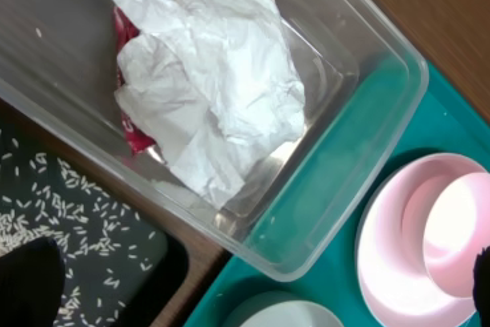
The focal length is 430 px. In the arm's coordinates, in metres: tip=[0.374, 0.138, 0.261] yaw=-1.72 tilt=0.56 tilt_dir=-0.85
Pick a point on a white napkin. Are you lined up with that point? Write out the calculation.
White napkin: pixel (211, 93)
Going straight down, the gripper lands at: (152, 145)
Error right in the image ≈ 0.040 m
Error up in the image ≈ 0.035 m
Image right, in the arm's axes = (cos(yaw), sin(yaw)) = (cos(-1.72), sin(-1.72)) = (-0.149, -0.989)
Image up, in the arm's axes = (-sin(yaw), cos(yaw)) = (0.989, -0.149)
Move = error right · image right + error up · image up = 0.040 · (-0.149, -0.989) + 0.035 · (0.989, -0.149) = (0.029, -0.045) m
New position = tip + move = (0.374, 0.138) + (0.029, -0.045) = (0.403, 0.093) m
Length of the move = √(0.029² + (-0.045)²) = 0.054 m
Lined up (within 0.02 m)? 0.054 ≥ 0.02, so no
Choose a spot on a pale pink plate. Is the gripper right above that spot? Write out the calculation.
Pale pink plate: pixel (416, 311)
Going straight down, the gripper lands at: (152, 145)
Error right in the image ≈ 0.267 m
Error up in the image ≈ -0.188 m
Image right, in the arm's axes = (cos(yaw), sin(yaw)) = (cos(-1.72), sin(-1.72)) = (-0.149, -0.989)
Image up, in the arm's axes = (-sin(yaw), cos(yaw)) = (0.989, -0.149)
Move = error right · image right + error up · image up = 0.267 · (-0.149, -0.989) + (-0.188) · (0.989, -0.149) = (-0.226, -0.236) m
New position = tip + move = (0.374, 0.138) + (-0.226, -0.236) = (0.148, -0.098) m
Length of the move = √((-0.226)² + (-0.236)²) = 0.327 m
Lined up (within 0.02 m)? 0.327 ≥ 0.02, so no
